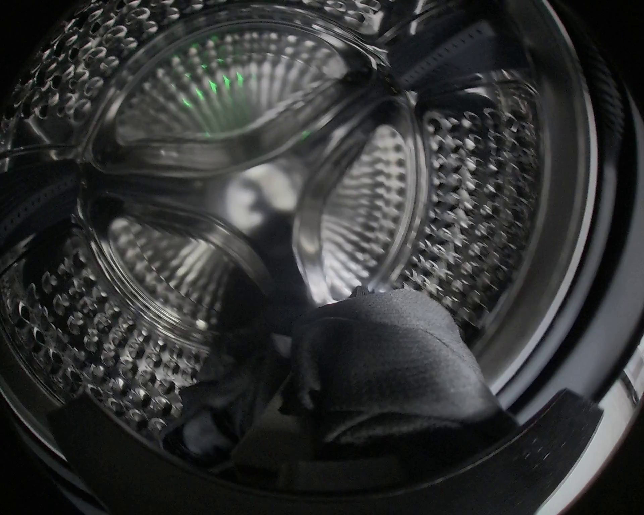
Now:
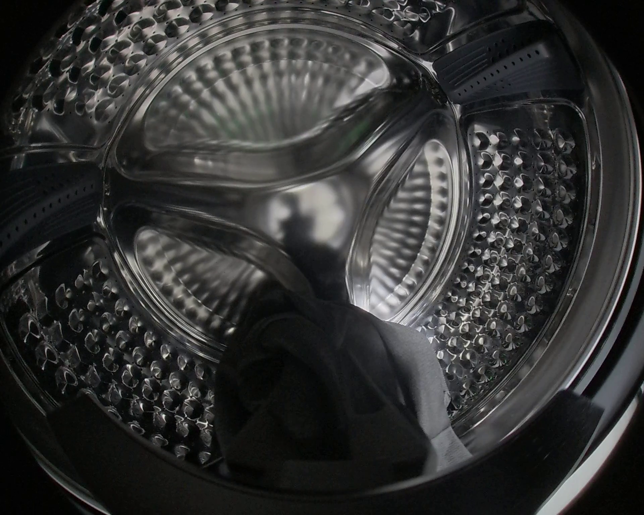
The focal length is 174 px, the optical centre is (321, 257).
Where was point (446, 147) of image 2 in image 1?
[400, 132]
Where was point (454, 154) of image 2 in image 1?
[408, 139]
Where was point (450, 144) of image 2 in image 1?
[404, 130]
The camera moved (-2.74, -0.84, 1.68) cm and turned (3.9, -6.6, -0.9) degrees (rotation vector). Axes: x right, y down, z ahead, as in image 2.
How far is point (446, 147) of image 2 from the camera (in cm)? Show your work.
In image 1: (400, 132)
Lens distortion: too large to triangulate
Depth by eye ≈ 16.5 cm
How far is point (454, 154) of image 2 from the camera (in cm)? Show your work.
In image 1: (408, 139)
Lens distortion: too large to triangulate
Depth by eye ≈ 17.1 cm
